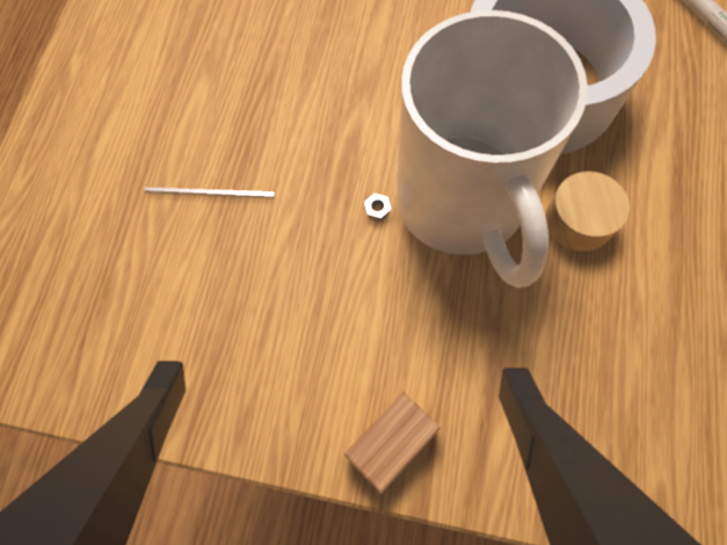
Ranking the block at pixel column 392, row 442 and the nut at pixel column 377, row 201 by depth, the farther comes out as the nut.
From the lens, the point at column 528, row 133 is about 0.300m away.
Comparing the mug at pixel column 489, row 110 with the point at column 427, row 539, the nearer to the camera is the mug at pixel column 489, row 110.
